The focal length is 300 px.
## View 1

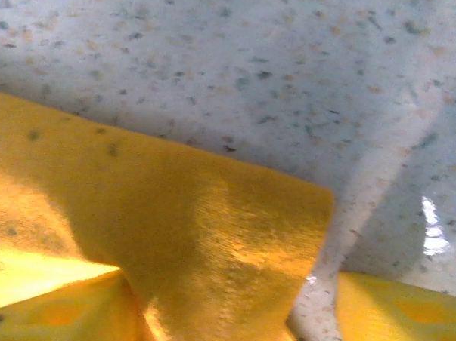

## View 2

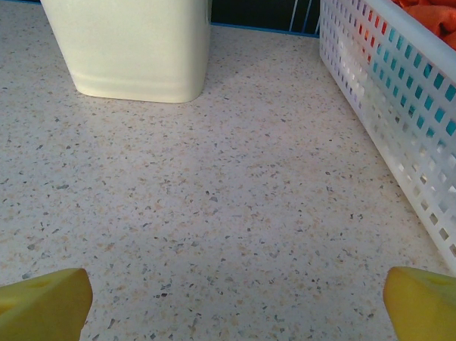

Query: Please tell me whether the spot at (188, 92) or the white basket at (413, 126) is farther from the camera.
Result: The spot at (188, 92), I'd say.
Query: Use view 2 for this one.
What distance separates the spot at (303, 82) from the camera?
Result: Around 31.0 centimetres.
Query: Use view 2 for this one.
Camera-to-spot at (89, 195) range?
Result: 19.5 centimetres.
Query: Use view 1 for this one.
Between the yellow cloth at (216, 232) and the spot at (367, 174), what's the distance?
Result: They're about 4.4 centimetres apart.
